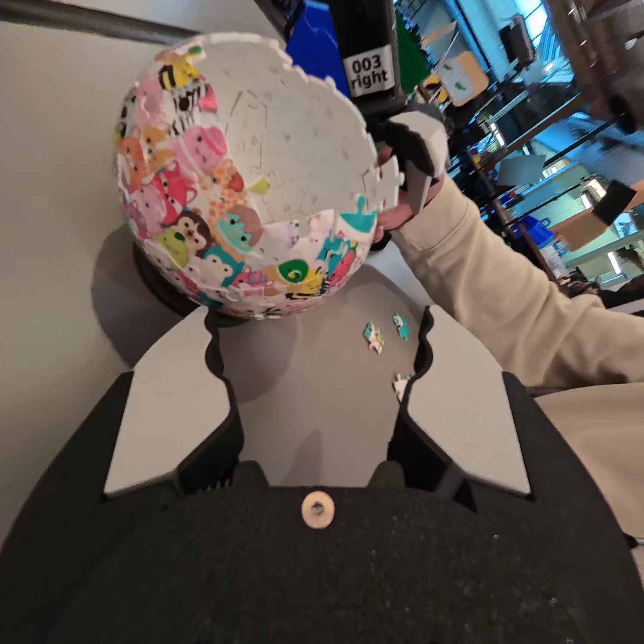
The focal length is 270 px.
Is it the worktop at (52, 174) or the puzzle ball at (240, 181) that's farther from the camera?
the worktop
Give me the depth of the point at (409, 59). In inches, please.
around 49.2in
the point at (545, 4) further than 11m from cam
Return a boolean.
false
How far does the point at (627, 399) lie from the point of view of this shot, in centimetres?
around 31.0cm
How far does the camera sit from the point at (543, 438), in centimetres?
around 6.5cm
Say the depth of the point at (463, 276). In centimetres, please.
around 35.3cm
